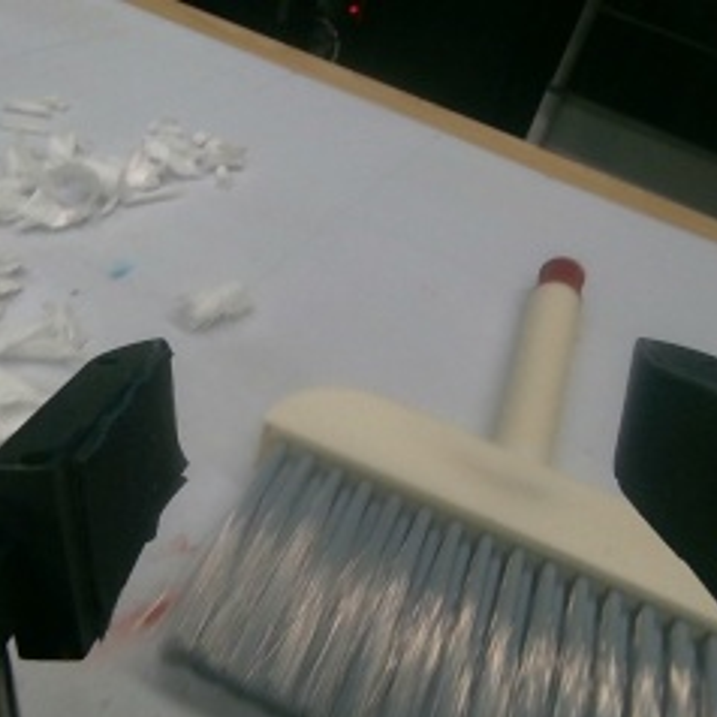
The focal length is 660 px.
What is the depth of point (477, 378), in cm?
27.5
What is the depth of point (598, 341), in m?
0.314
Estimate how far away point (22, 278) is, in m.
0.259
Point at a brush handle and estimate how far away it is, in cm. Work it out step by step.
Location: (531, 414)
Endpoints: (516, 352), (566, 363)
Size in the image = √((566 − 516)² + (363 − 352)²) = 51 px
Physical size ≈ 2.2 cm
Distance = focal length × physical size ÷ size in the image = 660 × 2.2 ÷ 51 = 28.5 cm
